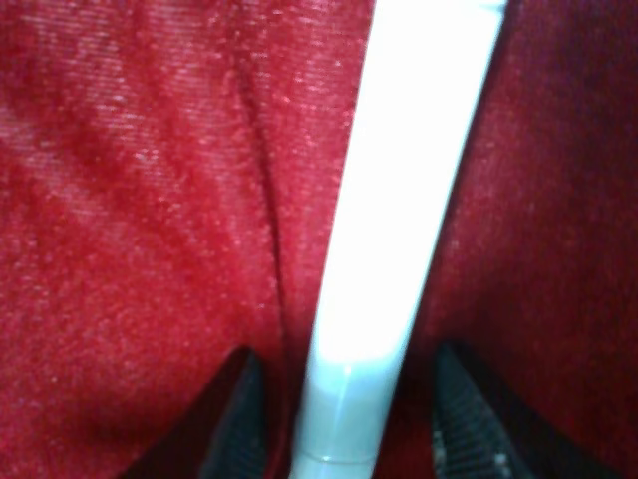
The range from the camera to pixel (404, 128) is 8.9 centimetres.
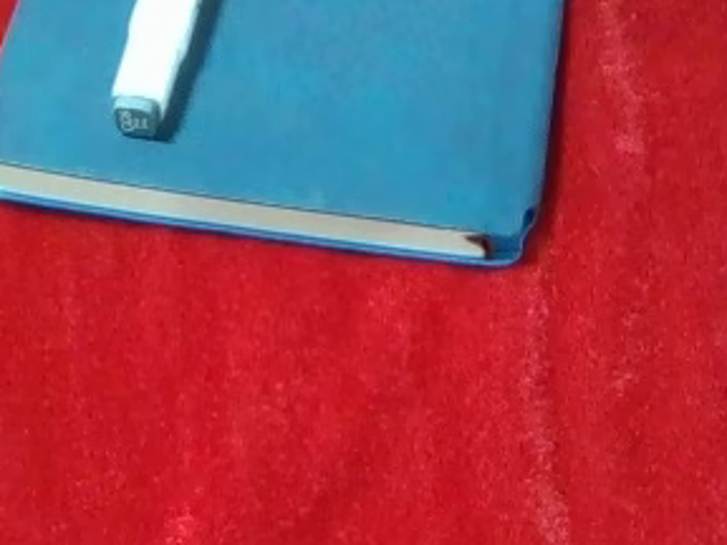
The range from the camera to pixel (536, 402) is 40.1 centimetres.
